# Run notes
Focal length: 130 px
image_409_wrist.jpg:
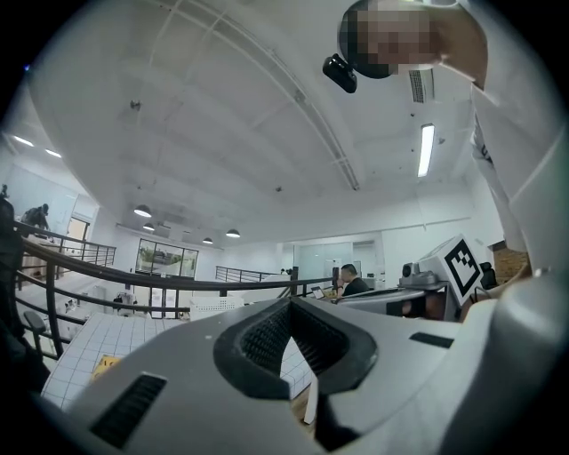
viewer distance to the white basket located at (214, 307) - 73 cm
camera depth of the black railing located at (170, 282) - 75 cm
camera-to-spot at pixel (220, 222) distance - 626 cm
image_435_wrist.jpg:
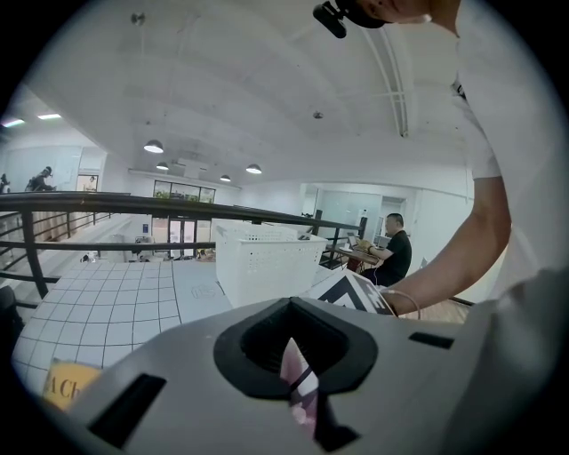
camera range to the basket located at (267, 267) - 33 cm
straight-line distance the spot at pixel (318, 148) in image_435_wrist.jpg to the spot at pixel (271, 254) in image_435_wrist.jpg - 429 cm
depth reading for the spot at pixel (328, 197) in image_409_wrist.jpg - 383 cm
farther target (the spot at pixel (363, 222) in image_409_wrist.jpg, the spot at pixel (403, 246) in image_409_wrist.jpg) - The spot at pixel (363, 222) in image_409_wrist.jpg
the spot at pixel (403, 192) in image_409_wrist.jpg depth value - 255 cm
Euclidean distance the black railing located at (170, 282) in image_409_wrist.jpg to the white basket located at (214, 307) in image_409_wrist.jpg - 39 cm
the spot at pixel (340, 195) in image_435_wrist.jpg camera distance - 492 cm
